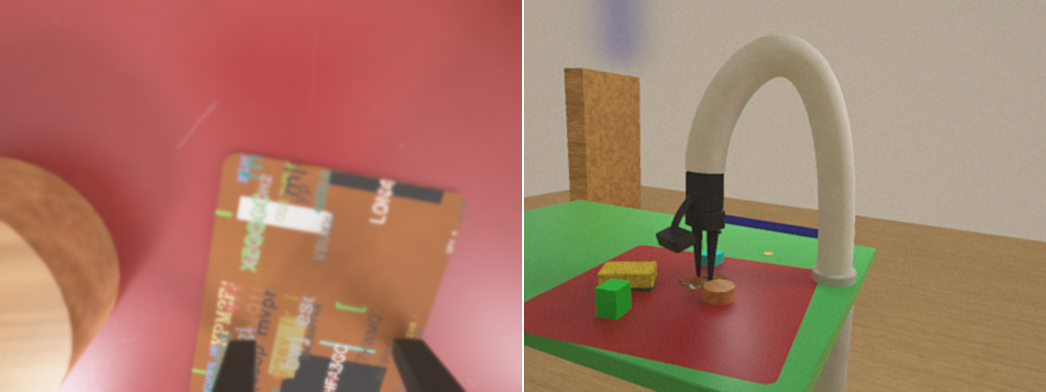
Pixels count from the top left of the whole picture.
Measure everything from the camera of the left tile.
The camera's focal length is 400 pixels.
measured depth of the card seen at <321, 273>	9.3 centimetres.
measured depth of point <34, 358>	7.6 centimetres.
camera range to point <237, 141>	8.5 centimetres.
point <15, 92> distance from lens	8.4 centimetres.
lens-to-point <8, 83> distance	8.4 centimetres.
point <128, 241> to the card seen at <321, 273> straight line	4.6 centimetres.
point <144, 107> camera depth	8.4 centimetres.
